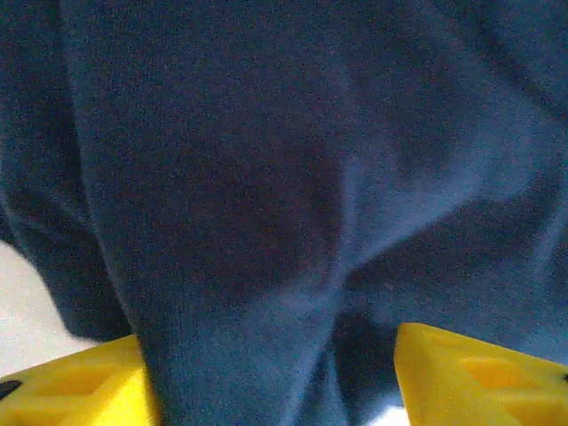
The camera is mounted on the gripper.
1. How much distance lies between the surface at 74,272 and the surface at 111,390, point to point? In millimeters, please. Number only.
41
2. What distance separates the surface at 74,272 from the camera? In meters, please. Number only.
0.090
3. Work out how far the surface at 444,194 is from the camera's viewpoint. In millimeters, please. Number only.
105
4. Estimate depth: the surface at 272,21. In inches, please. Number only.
3.5
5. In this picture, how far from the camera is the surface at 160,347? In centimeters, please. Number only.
7.5
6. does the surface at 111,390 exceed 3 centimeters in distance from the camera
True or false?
true
